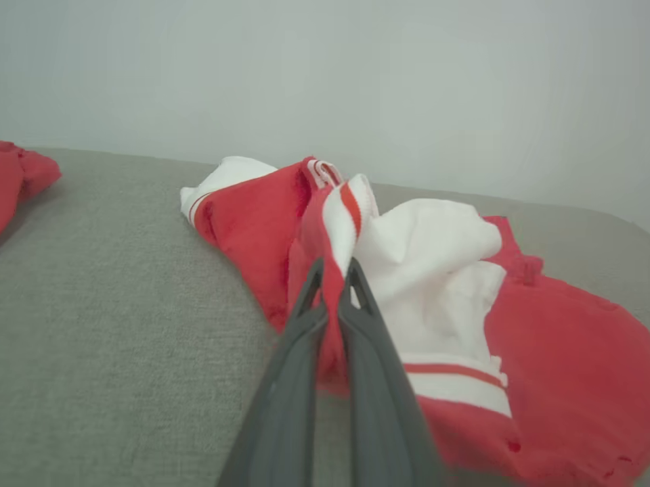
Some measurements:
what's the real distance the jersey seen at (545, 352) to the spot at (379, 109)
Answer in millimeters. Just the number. 462
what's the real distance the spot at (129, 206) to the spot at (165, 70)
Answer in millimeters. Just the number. 301
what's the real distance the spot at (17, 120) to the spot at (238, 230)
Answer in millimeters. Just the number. 495
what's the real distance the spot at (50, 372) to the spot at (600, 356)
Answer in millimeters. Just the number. 363
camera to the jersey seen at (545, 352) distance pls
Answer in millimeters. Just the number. 233
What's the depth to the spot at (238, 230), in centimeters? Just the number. 24.8
